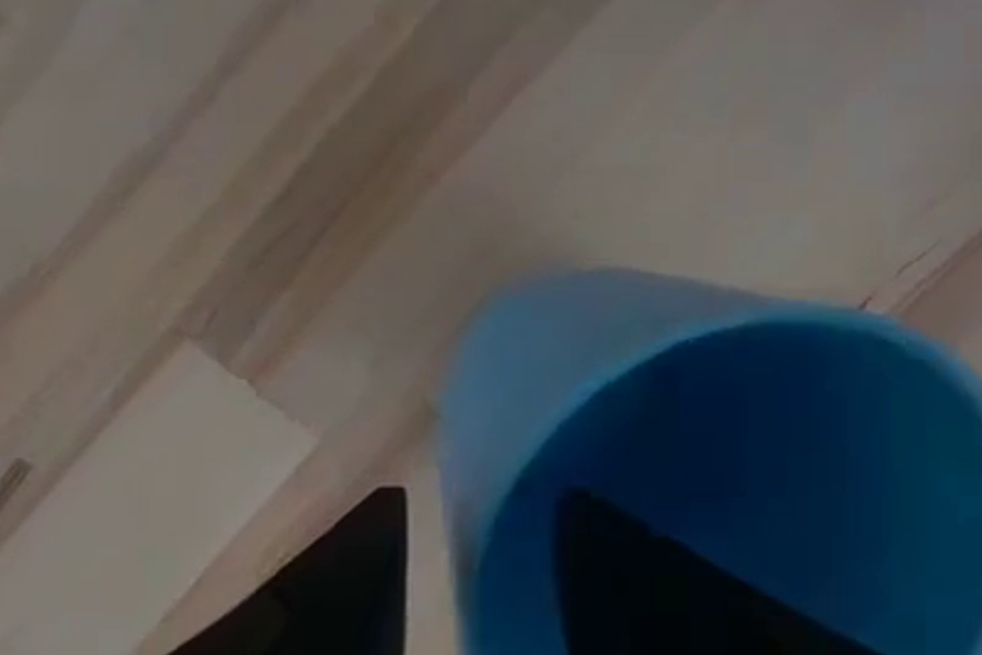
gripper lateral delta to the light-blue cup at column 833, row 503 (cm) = 6 to the right
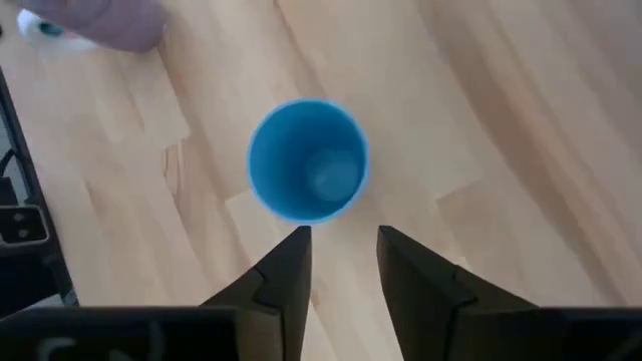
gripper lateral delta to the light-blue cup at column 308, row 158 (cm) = 2 to the left
